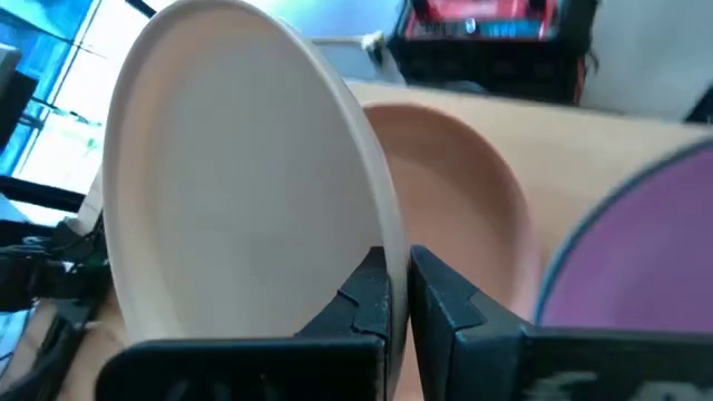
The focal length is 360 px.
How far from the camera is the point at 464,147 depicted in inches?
8.07

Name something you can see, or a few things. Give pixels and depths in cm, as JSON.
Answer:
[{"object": "peach plate", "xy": [464, 191], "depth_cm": 21.7}]

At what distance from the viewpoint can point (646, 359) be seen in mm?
35

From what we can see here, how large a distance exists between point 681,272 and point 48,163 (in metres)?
3.647

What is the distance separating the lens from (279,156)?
137mm

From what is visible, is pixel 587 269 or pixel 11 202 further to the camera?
pixel 11 202

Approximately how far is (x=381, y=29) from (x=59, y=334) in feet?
5.018

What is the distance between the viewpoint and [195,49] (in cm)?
15.0

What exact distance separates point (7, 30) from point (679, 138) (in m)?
4.060

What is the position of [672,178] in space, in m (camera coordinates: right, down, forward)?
(0.119, -0.009, 0.138)

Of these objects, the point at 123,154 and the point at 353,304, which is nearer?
the point at 353,304

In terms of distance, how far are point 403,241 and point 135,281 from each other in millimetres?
168

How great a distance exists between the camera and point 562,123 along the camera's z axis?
0.205 metres

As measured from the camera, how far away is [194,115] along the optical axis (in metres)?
0.163

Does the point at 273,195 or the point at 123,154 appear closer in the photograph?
the point at 273,195

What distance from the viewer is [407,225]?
234mm

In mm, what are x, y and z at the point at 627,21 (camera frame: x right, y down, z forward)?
(858, -583, 1162)

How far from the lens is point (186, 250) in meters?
0.181
